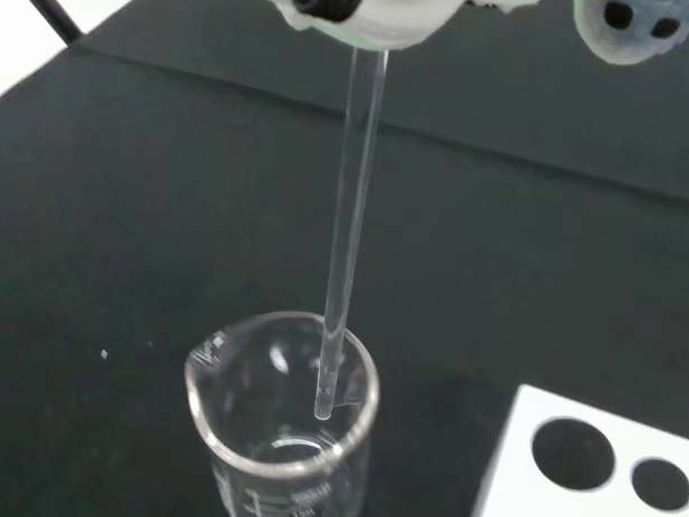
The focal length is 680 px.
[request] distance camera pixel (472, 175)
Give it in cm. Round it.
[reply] 47 cm
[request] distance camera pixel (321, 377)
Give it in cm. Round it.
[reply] 28 cm
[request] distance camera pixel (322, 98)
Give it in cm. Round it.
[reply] 53 cm
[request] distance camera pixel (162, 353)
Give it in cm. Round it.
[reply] 37 cm
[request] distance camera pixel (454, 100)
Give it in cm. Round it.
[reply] 53 cm
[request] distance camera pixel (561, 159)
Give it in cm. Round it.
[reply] 48 cm
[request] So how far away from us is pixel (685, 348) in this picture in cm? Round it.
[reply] 37 cm
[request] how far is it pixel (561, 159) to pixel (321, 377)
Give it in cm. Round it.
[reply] 28 cm
